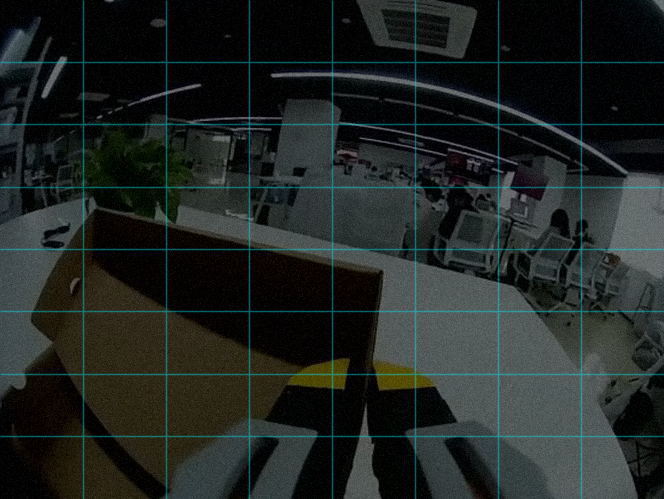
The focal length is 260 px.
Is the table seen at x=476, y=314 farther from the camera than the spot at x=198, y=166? No.
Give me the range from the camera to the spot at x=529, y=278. 2.04 metres.
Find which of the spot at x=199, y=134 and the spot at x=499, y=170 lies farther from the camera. The spot at x=199, y=134.
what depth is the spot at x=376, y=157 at 4.50 metres.
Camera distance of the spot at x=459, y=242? 2.19 metres.
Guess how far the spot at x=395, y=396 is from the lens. 0.08 metres.
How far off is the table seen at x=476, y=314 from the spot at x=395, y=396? 0.59 metres.
